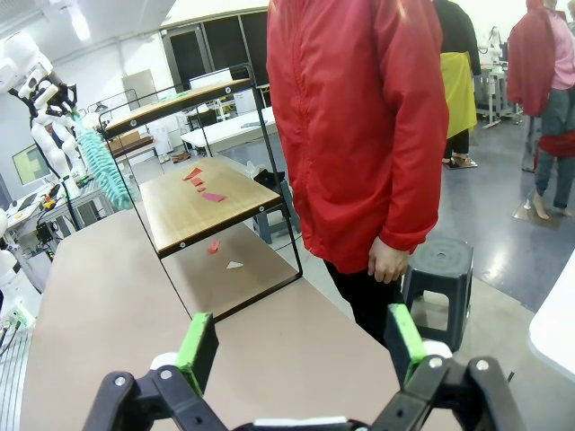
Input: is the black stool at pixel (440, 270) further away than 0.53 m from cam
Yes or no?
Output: Yes
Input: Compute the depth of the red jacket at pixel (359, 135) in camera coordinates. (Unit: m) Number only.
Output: 0.512
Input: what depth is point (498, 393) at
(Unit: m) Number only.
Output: 0.070
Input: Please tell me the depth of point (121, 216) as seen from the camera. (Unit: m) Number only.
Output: 1.053
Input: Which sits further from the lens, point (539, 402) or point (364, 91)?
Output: point (539, 402)
